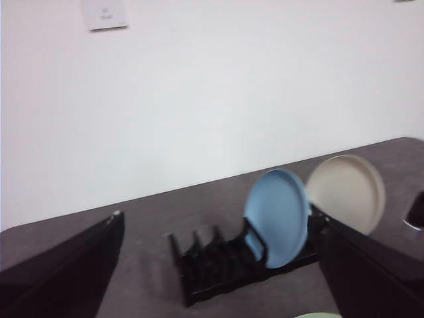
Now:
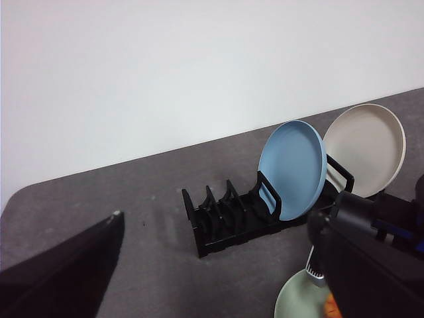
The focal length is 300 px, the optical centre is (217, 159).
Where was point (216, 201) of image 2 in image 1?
[204, 246]
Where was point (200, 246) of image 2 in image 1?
[187, 295]
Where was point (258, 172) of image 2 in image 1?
[244, 218]
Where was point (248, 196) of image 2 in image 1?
[235, 242]
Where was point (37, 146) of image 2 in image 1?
[24, 188]
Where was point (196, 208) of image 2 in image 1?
[183, 254]
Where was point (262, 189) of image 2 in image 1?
[248, 235]
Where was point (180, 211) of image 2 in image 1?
[167, 257]
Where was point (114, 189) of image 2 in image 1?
hidden
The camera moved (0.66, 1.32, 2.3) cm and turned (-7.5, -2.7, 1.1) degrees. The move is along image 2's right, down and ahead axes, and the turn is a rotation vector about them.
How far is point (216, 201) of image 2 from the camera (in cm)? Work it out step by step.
In image 1: (204, 246)
Lens distortion: small
With the camera's turn undone = (204, 246) rotated by (7.5, 2.7, -1.1) degrees = (220, 205)
Parallax in x = 220 - 216 = 4 px, too small to triangulate
Depth ≈ 69.6 cm
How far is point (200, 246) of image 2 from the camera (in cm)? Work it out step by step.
In image 1: (187, 295)
Lens distortion: small
With the camera's turn undone = (187, 295) rotated by (7.5, 2.7, -1.1) degrees = (204, 250)
Parallax in x = 204 - 200 = 4 px, too small to triangulate
Depth ≈ 55.9 cm
